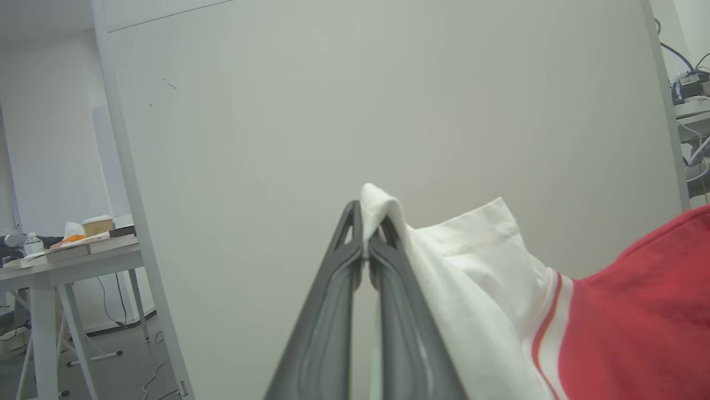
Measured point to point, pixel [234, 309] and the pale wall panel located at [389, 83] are 58 cm apart.
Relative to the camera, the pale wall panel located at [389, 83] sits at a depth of 55 cm.
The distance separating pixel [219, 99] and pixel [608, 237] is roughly 88 cm.
